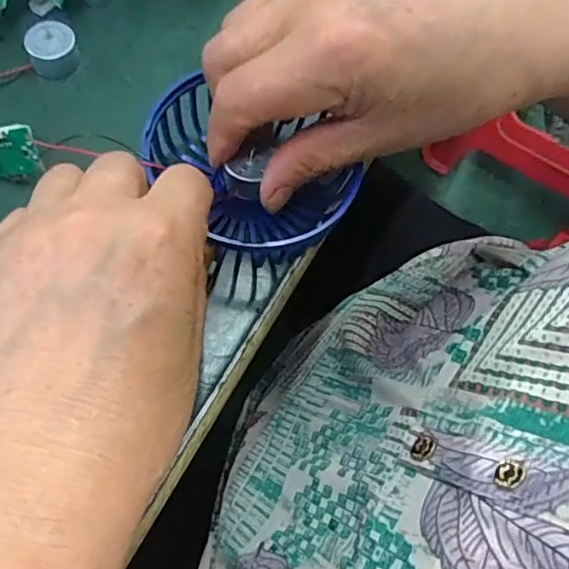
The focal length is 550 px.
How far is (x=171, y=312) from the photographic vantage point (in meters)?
0.156

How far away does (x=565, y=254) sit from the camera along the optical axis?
0.284 m

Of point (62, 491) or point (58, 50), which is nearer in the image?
point (62, 491)

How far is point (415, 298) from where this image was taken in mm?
405

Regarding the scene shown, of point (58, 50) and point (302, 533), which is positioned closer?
point (58, 50)

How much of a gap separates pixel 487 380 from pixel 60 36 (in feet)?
0.850

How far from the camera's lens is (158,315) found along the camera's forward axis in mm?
153

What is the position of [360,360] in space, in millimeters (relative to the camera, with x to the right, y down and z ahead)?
(46, 48, 347)

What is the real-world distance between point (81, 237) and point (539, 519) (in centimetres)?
18.3

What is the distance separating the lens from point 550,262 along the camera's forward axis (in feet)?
0.947

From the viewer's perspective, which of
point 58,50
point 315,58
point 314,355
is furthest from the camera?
point 314,355

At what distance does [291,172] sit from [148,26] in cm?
13.6

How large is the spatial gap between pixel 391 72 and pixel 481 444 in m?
0.156

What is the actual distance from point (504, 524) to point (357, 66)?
17.3 cm

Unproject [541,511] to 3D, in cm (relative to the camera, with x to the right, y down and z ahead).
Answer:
(9.0, 8.1, 20.4)

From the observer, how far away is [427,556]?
8.72 inches

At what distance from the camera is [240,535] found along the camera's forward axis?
0.334m

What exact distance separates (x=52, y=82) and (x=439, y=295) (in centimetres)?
24.6

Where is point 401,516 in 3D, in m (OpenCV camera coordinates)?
(0.050, 0.102, 0.245)

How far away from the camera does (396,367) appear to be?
32.1 cm

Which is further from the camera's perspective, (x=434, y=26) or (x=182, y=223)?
(x=434, y=26)

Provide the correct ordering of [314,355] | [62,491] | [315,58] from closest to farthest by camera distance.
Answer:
1. [62,491]
2. [315,58]
3. [314,355]

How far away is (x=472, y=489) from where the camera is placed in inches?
9.07
